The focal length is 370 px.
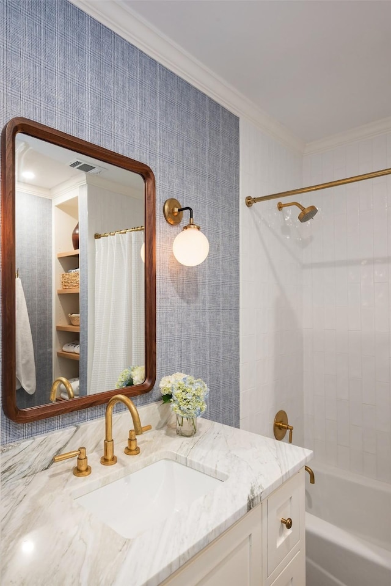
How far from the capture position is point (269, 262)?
2342 mm

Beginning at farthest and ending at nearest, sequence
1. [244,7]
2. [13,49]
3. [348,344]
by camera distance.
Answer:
[348,344] → [244,7] → [13,49]

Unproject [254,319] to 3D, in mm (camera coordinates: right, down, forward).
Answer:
(342, 156, 2166)

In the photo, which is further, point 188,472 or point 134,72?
point 134,72

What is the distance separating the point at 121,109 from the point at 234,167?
78 centimetres

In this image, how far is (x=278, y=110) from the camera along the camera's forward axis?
86.5 inches

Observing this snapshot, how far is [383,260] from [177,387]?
1.70m

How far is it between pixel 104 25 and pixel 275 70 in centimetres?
84

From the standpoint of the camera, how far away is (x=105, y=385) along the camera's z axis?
4.44ft

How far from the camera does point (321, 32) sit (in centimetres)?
155

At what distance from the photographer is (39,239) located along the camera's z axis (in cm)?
119

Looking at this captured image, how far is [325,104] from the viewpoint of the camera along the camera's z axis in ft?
7.01

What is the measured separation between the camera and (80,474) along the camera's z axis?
1112 mm

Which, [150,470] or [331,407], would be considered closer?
[150,470]

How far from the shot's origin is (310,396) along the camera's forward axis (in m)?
2.66

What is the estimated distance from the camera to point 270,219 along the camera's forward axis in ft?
7.72

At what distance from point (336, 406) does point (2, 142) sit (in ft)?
7.96

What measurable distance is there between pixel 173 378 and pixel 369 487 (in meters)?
1.63

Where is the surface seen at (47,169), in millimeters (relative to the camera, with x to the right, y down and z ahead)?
(-478, -398, 1204)

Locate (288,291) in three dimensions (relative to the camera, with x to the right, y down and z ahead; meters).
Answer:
(0.63, -0.01, 2.54)

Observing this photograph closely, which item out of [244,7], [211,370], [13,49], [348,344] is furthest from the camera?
[348,344]

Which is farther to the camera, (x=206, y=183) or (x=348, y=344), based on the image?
(x=348, y=344)

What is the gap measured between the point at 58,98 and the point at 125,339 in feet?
2.84
